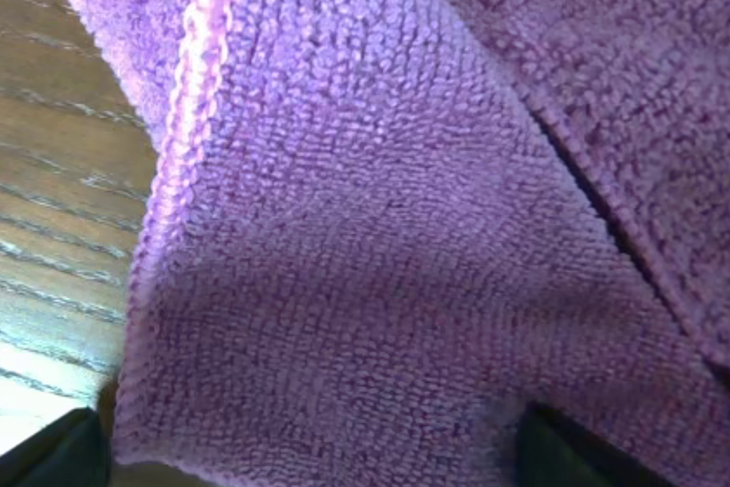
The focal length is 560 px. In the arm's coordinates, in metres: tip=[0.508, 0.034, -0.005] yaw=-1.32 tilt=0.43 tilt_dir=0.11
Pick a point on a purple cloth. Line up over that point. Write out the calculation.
Purple cloth: at (505, 203)
Going straight down, the gripper lands at: (300, 453)
Offset right in the picture ≈ 0.032 m
Offset up in the picture ≈ 0.043 m
Picture right, in the arm's axes = (cos(yaw), sin(yaw)) = (cos(-1.32), sin(-1.32)) = (0.248, -0.969)
Picture up, in the arm's axes = (-sin(yaw), cos(yaw)) = (0.969, 0.248)
Move = offset right · picture right + offset up · picture up = 0.032 · (0.248, -0.969) + 0.043 · (0.969, 0.248) = (0.050, -0.020) m
Goal = tip + move = (0.508, 0.034) + (0.050, -0.020) = (0.558, 0.014) m
Distance to move = √(0.050² + (-0.020)²) = 0.054 m
Lined up already (within 0.02 m)? 0.054 ≥ 0.02, so no
